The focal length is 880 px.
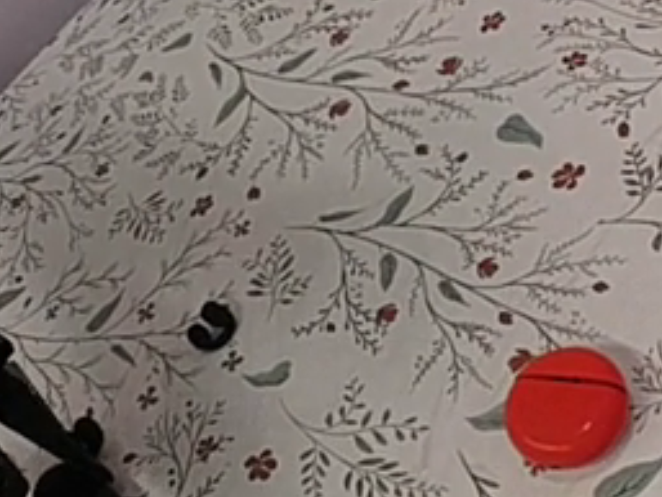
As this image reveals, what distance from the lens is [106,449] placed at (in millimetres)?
458

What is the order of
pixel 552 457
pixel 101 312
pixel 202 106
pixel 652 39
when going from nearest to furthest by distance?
1. pixel 552 457
2. pixel 652 39
3. pixel 101 312
4. pixel 202 106

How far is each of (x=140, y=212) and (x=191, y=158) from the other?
0.166ft

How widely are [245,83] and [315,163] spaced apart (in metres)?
0.121

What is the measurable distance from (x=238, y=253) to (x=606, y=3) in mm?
255

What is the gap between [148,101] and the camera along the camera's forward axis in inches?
26.07

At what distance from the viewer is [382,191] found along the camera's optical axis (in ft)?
1.559

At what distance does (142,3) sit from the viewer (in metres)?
0.782

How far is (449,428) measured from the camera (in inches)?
14.52

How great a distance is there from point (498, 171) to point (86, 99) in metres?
0.414

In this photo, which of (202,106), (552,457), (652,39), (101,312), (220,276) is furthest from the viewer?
(202,106)

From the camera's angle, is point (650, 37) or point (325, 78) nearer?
point (650, 37)

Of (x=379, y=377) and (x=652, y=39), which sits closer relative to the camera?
(x=379, y=377)

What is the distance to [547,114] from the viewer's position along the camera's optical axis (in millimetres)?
447

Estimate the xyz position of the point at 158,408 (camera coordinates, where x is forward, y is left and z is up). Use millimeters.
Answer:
(460, 91, -86)

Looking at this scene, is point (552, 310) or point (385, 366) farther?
point (385, 366)

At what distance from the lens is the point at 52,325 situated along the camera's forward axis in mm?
548

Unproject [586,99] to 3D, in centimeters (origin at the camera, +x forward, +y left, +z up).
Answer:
(43.9, -13.3, 7.5)

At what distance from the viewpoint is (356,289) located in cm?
44.1

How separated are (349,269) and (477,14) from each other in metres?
0.189

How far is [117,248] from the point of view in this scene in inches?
22.25

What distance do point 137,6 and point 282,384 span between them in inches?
19.13

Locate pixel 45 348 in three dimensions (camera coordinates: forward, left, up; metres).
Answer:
(0.538, 0.180, -0.067)
